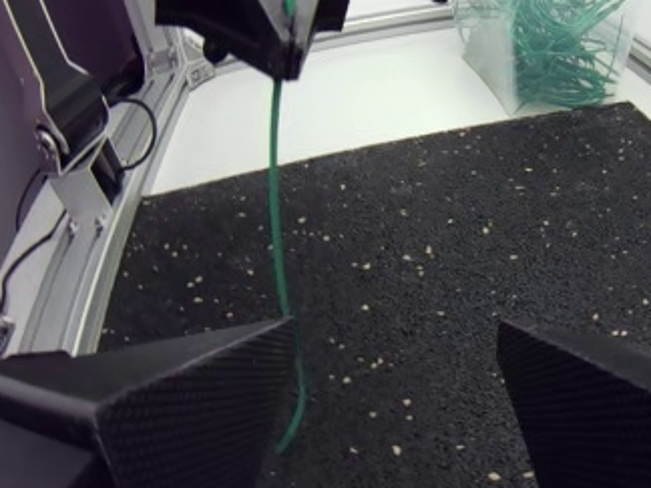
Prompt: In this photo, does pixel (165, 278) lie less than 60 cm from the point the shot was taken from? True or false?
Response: true

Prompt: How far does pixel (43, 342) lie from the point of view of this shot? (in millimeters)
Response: ~342 mm

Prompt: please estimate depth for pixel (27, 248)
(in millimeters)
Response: ~512 mm

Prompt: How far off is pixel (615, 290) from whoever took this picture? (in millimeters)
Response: ~283 mm

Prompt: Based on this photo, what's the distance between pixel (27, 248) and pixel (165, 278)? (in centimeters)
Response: ~27.7 cm

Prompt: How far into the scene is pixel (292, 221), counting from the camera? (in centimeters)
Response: ~41.2 cm

